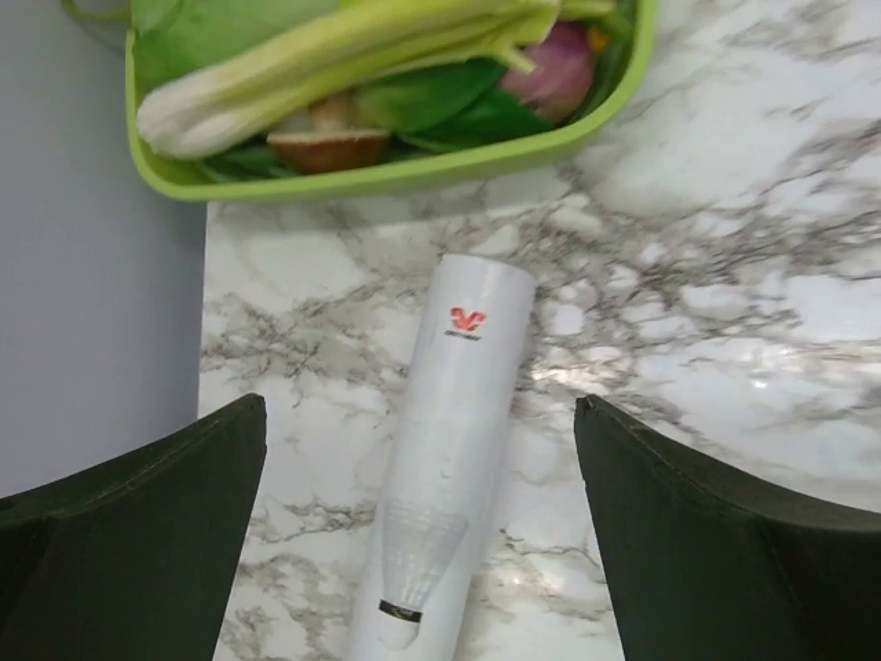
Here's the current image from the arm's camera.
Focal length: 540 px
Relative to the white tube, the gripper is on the left.
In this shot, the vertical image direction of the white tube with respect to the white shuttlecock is up.
